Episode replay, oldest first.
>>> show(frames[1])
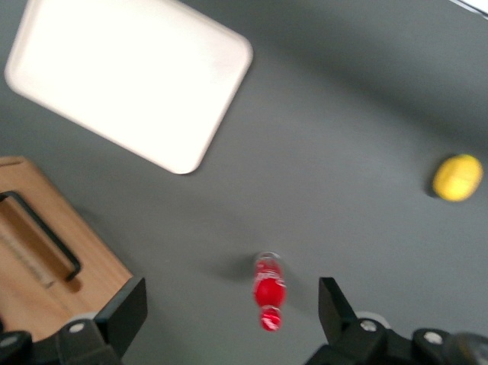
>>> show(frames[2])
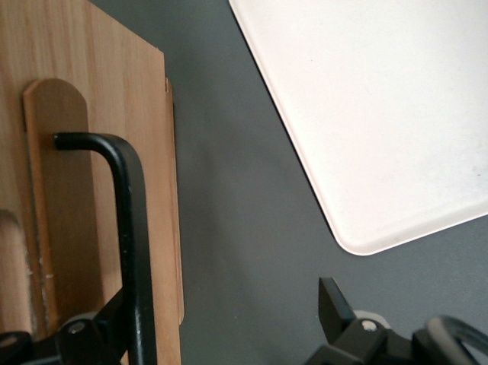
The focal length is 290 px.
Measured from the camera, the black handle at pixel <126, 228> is 119 millimetres away.
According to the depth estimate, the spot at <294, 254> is 393 millimetres from the camera.
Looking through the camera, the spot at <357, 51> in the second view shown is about 342 millimetres away.
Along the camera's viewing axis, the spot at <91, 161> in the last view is 155 millimetres out.
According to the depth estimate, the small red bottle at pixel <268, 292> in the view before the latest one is 456 millimetres from the camera.
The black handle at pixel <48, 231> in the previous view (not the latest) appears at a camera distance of 457 millimetres.
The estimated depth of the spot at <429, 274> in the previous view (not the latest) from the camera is 585 millimetres.
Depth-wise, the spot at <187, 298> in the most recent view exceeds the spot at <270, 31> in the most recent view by 77 millimetres.
